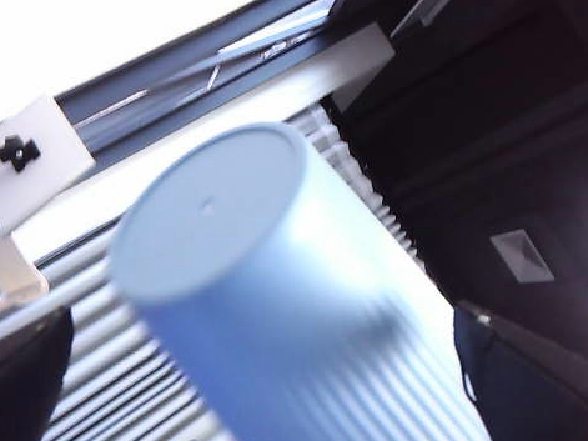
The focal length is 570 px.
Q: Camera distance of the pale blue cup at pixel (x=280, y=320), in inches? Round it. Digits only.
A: 5
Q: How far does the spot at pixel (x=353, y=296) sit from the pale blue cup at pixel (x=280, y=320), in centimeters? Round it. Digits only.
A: 2
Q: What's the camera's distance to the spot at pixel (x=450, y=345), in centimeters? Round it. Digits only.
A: 15
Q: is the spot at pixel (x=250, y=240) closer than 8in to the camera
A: Yep
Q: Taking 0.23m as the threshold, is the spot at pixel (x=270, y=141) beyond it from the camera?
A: Nope
